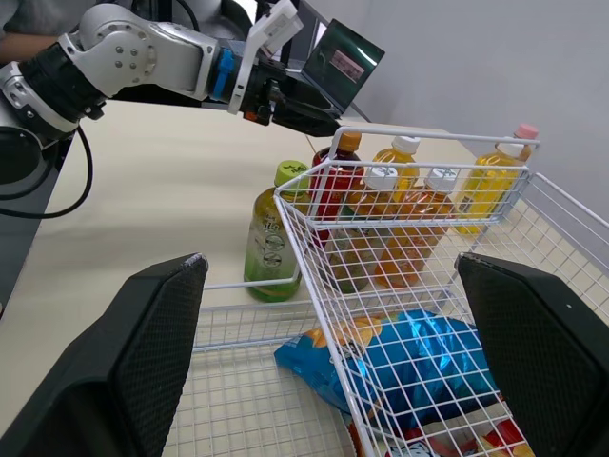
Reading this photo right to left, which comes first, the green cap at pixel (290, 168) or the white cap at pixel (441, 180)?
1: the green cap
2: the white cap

2

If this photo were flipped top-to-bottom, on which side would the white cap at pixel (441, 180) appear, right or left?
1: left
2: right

2

